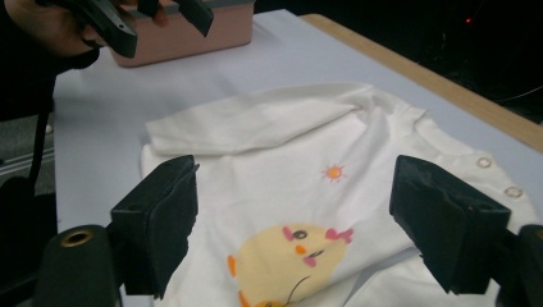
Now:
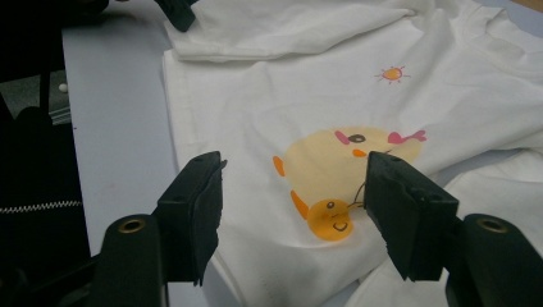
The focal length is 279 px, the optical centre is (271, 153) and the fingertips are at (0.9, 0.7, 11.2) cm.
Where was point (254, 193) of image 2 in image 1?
[208, 292]
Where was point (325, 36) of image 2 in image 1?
[283, 132]
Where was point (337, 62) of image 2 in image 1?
[291, 156]
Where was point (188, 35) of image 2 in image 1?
[165, 131]
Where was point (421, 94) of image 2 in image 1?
[356, 191]
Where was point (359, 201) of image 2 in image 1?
[293, 301]
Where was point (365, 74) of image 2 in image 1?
[313, 171]
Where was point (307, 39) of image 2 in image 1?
[268, 135]
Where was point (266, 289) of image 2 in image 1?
out of view
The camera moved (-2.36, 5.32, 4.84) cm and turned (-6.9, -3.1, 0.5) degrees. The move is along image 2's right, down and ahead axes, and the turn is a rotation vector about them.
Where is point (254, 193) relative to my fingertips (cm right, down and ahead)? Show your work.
In image 1: (208, 292)
Lens distortion: small
Without the rotation = (208, 292) rotated by (6.9, 3.1, -0.5) degrees = (227, 252)
Disparity in y = 252 − 193 = 59 px
Pixels from centre = 252 − 153 = 99 px
Depth = (focal length × move down − pixels from centre × move ahead) / disparity = (279 × 5.32 − 99 × 4.84) / 59 = (1484.28 − 479.16) / 59 = 1005.12 / 59 = 17.0 cm
Right of the camera = (x − centre x) × depth / focal length = (254 − 271) × 17.0 / 279 = -1.0 cm
Down from the camera = (y − centre y) × depth / focal length = (193 − 153) × 17.0 / 279 = 2.4 cm
From the fingertips = (right, down, depth) − fingertips = (-1.0, 2.4, 17.0) − (0.9, 0.7, 11.2) = (-1.9, 1.7, 5.8) cm
If I closed now, would that point be between the fingertips? no
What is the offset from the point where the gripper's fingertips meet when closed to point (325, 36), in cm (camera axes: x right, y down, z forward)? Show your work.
In image 1: (283, 132)
Lens distortion: small
Without the rotation = (283, 132) rotated by (6.9, 3.1, -0.5) degrees = (298, 97)
Disparity in y = 97 − 36 = 61 px
Pixels from centre = 97 − 153 = -56 px
Depth = (focal length × move down − pixels from centre × move ahead) / disparity = (279 × 5.32 − (-56) × 4.84) / 61 = (1484.28 − (-271.04)) / 61 = 1755.32 / 61 = 28.8 cm
Right of the camera ≈ 5.7 cm
Down from the camera ≈ -12.1 cm
From the fingertips = (right, down, depth) − fingertips = (5.7, -12.1, 28.8) − (0.9, 0.7, 11.2) = (4.8, -12.8, 17.6) cm
If I closed now, would that point be between the fingertips? no
